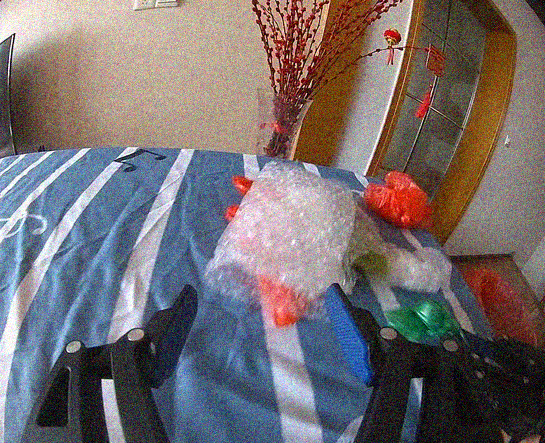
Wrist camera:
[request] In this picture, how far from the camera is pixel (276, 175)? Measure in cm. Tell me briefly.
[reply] Depth: 27.7 cm.
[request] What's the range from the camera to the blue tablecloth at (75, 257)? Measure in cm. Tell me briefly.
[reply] It's roughly 17.8 cm from the lens.
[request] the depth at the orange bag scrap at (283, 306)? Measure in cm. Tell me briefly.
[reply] Its depth is about 18.2 cm.
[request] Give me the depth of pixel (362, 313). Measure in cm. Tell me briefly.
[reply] It's roughly 8.7 cm from the lens.
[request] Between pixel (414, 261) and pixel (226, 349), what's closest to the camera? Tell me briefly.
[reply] Pixel (226, 349) is nearer.
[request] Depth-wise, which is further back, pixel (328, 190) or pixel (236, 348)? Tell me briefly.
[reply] That's pixel (328, 190).
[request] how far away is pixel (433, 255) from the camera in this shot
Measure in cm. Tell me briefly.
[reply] Close to 25.8 cm.
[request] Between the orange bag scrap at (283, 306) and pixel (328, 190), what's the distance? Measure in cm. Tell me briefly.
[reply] It comes to 14.1 cm.
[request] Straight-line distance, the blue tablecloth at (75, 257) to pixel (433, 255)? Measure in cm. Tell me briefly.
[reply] I get 43.4 cm.
